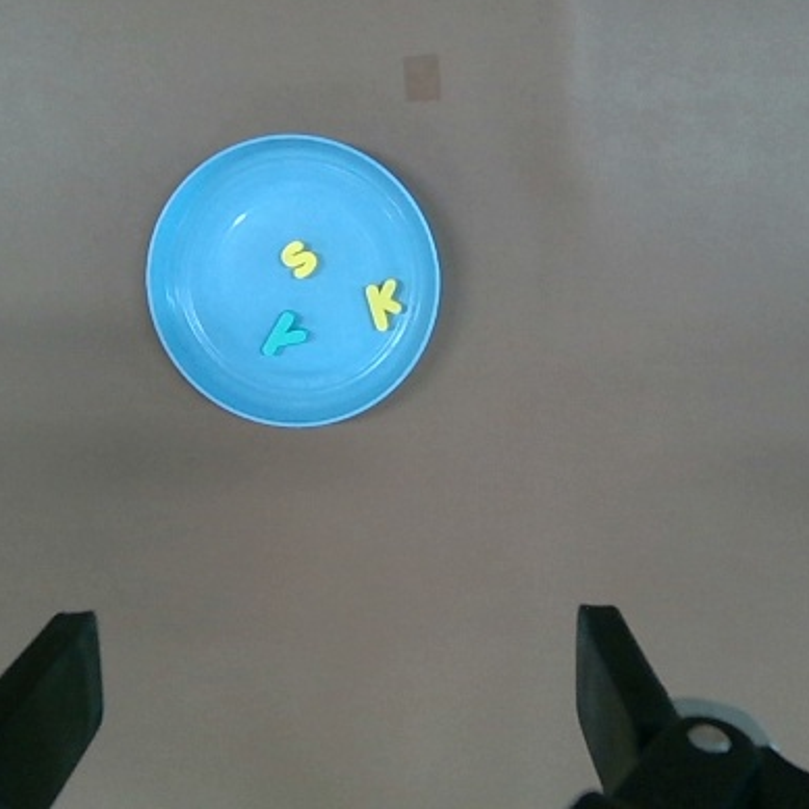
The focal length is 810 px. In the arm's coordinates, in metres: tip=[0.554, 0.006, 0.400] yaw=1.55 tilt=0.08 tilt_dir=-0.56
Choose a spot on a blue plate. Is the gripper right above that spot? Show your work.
Blue plate: at (292, 256)
Where the gripper would land: (403, 316)
Gap right in the picture ≈ -0.076 m
Gap up in the picture ≈ 0.042 m
Picture right, in the arm's axes = (cos(yaw), sin(yaw)) = (cos(1.55), sin(1.55)) = (0.021, 1.000)
Picture up, in the arm's axes = (-sin(yaw), cos(yaw)) = (-1.000, 0.021)
Move = gap right × picture right + gap up × picture up = -0.076 × (0.021, 1.000) + 0.042 × (-1.000, 0.021) = (-0.044, -0.075) m
New position = tip + move = (0.554, 0.006) + (-0.044, -0.075) = (0.510, -0.069) m
Distance to move = √((-0.044)² + (-0.075)²) = 0.087 m
Lined up (within 0.02 m)? 0.087 ≥ 0.02, so no
